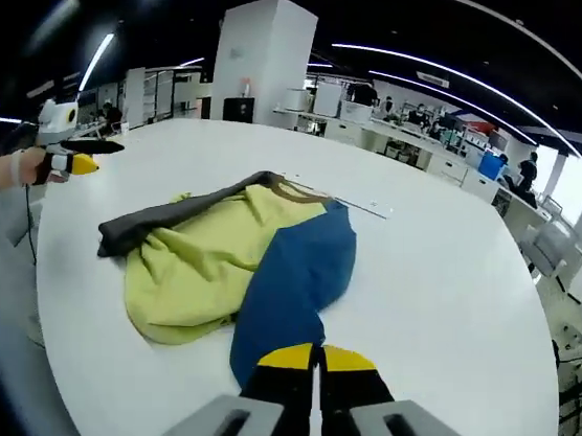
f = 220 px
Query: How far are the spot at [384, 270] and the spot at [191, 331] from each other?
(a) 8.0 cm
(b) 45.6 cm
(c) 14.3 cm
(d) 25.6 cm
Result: d
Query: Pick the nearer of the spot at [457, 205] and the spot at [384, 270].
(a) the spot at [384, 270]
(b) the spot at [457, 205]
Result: a
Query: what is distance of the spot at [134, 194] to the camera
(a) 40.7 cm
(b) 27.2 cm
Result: a
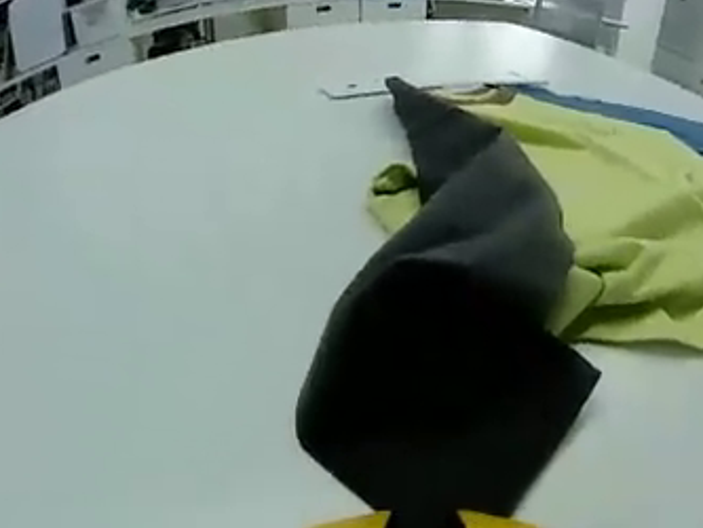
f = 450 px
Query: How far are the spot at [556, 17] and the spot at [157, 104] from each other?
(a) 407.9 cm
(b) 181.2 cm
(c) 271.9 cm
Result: c
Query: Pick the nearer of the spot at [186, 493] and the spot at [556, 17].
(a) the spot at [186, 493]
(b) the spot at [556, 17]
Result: a
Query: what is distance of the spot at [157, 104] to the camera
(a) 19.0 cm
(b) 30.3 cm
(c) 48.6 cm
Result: c
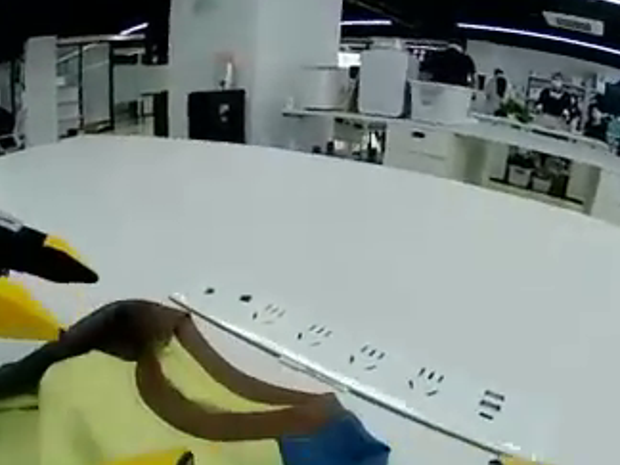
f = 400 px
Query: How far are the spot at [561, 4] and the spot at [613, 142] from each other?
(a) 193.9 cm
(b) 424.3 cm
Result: a
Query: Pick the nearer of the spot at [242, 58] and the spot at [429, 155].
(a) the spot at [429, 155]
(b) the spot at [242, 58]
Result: a
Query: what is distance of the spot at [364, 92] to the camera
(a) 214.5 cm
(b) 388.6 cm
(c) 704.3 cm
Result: a
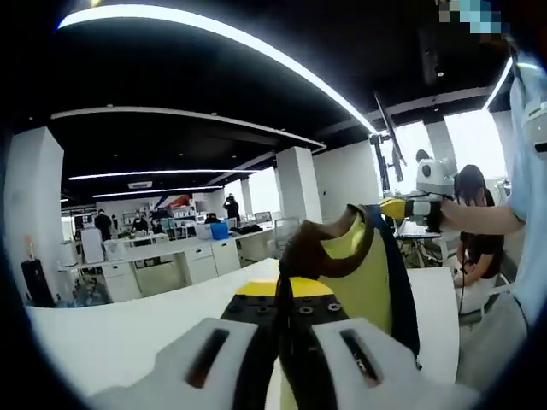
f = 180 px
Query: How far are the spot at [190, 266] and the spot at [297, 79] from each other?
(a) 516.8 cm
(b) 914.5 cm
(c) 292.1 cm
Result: c
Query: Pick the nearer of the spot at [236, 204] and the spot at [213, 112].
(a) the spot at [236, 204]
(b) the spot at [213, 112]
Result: b
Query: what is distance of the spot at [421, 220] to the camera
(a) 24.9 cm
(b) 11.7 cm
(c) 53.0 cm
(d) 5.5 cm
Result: a
